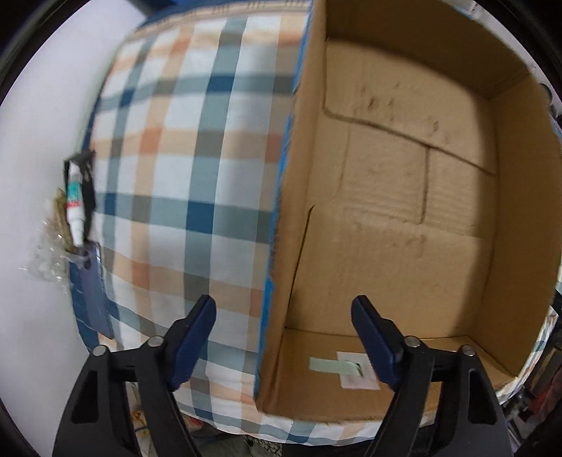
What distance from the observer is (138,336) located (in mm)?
217

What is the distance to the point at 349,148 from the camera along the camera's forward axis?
0.588 feet

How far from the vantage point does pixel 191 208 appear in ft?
0.636

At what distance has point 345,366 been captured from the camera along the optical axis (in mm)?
142

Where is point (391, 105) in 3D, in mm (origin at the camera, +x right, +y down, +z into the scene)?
(110, -134, 168)

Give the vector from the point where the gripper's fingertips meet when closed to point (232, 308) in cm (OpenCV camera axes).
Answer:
(-4.9, 3.3, 7.1)

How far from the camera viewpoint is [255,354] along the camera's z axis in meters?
0.205

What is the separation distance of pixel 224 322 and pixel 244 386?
90mm

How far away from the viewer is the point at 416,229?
0.180 metres

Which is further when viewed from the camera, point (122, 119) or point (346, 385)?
point (122, 119)

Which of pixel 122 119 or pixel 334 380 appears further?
pixel 122 119

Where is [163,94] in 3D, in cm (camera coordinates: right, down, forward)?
(-14.2, -17.3, 18.7)

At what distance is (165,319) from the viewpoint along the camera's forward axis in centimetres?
20.8

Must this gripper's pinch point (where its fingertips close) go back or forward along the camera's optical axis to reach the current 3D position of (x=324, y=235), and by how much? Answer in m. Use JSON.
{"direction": "forward", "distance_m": 0.057}

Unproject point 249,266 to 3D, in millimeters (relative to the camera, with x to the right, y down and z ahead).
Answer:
(-30, 26, 196)

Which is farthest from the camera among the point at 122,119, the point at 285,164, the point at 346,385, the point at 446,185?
the point at 122,119

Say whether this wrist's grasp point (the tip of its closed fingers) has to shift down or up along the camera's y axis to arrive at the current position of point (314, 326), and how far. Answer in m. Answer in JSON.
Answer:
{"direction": "down", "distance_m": 0.050}

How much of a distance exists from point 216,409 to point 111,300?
0.683ft

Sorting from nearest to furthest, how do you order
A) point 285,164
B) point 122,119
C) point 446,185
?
point 285,164
point 446,185
point 122,119

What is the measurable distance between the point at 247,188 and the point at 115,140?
205 mm

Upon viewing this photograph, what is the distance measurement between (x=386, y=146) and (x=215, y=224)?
0.177 m

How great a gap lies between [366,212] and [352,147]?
61 mm

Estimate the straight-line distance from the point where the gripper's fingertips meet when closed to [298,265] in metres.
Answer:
0.064

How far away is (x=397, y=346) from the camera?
67 millimetres

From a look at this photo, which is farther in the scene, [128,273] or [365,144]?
[128,273]

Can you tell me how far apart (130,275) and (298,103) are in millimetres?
246

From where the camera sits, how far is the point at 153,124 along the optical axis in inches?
7.30
